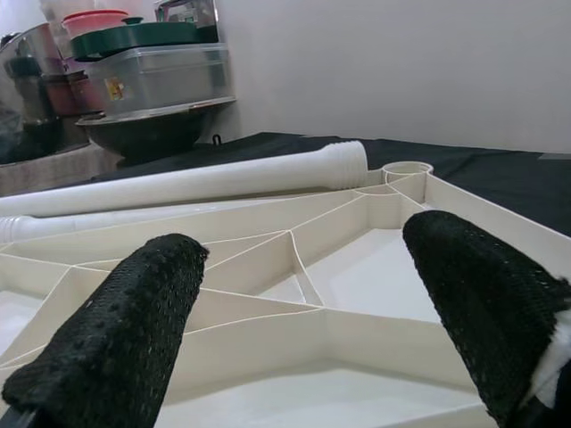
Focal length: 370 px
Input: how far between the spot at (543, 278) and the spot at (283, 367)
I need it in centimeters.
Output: Approximately 15.0 cm
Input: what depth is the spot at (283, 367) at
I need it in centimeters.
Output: Approximately 18.6 cm
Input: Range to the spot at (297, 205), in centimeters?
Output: Approximately 36.5 cm
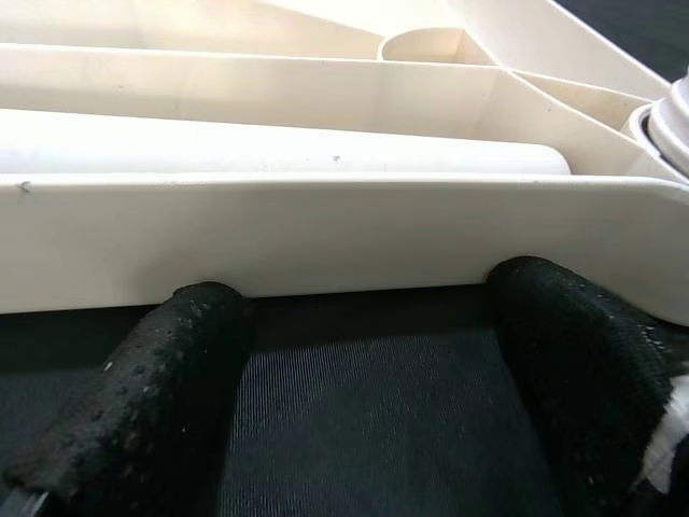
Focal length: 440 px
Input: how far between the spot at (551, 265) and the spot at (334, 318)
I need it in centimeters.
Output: Approximately 4.9 cm
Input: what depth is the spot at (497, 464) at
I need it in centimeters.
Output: Approximately 8.6 cm
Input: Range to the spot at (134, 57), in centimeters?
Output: Approximately 11.0 cm
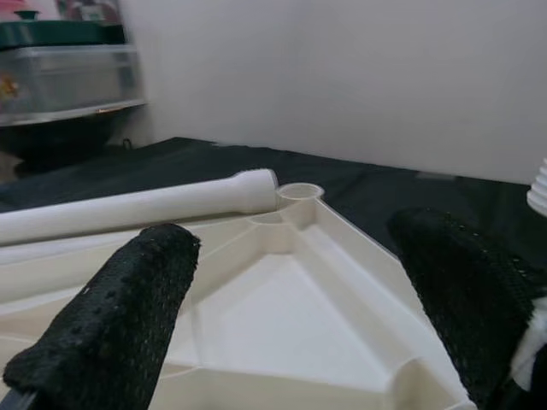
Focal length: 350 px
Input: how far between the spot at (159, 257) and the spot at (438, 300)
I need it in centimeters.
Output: Approximately 6.5 cm
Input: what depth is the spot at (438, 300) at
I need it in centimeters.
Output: Approximately 8.0 cm
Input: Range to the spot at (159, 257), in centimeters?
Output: Approximately 7.8 cm
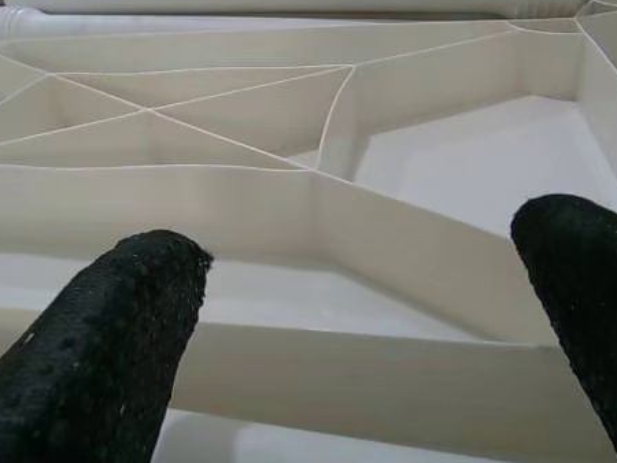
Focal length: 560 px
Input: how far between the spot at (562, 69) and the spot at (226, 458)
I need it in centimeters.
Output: Approximately 24.4 cm
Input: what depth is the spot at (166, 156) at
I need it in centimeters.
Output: Approximately 22.0 cm
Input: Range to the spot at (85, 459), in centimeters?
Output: Approximately 6.3 cm
